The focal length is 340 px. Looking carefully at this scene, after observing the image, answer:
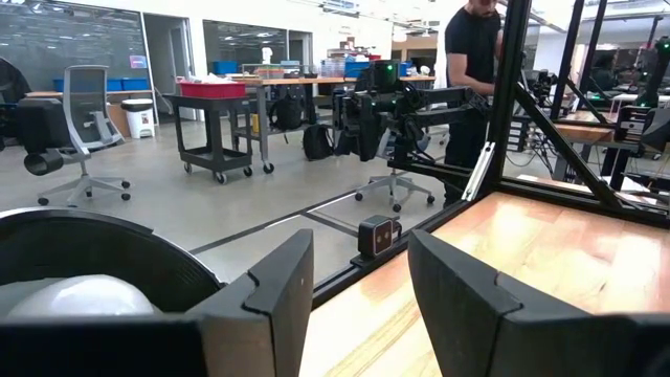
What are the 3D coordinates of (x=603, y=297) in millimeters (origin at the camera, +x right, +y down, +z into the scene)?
(320, 132, 398)

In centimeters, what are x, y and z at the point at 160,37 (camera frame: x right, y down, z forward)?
(-263.5, -227.2, 515.3)

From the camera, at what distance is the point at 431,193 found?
315.1 centimetres

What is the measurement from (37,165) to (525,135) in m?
2.869

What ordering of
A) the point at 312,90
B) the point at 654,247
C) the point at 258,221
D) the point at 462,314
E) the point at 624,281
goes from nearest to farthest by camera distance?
1. the point at 462,314
2. the point at 624,281
3. the point at 654,247
4. the point at 258,221
5. the point at 312,90

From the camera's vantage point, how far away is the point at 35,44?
13.885ft

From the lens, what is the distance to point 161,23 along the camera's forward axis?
5108 millimetres

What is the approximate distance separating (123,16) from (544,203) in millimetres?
5894

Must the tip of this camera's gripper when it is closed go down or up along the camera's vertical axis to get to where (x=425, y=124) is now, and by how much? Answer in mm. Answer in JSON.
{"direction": "up", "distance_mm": 181}

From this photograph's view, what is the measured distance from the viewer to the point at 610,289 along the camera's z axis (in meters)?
0.414

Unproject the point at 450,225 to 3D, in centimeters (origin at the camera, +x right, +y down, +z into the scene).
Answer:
(20.5, 6.9, 59.4)

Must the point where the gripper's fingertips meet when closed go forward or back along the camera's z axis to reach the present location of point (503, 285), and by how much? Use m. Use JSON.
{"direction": "back", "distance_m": 0.041}

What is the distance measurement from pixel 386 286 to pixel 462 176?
1.587 ft

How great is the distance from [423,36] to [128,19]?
447.2 centimetres

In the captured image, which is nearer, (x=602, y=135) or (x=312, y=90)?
(x=602, y=135)

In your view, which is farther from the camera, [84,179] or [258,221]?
[84,179]

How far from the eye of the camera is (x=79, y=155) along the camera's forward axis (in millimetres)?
2230

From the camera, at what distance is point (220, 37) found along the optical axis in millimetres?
5371

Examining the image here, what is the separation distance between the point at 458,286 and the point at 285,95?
440.7 centimetres

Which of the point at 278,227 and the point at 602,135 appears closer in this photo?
the point at 602,135

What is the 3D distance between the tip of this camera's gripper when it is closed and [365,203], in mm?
2843

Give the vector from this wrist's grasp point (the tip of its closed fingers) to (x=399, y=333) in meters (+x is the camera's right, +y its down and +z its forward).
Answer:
(0.056, 0.130, 0.233)

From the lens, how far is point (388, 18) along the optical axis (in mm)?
5572

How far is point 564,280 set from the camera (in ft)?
1.420

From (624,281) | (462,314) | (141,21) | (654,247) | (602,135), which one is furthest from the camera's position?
(141,21)

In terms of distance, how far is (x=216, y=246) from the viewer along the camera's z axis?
2.221 m

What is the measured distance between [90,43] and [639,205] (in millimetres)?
5894
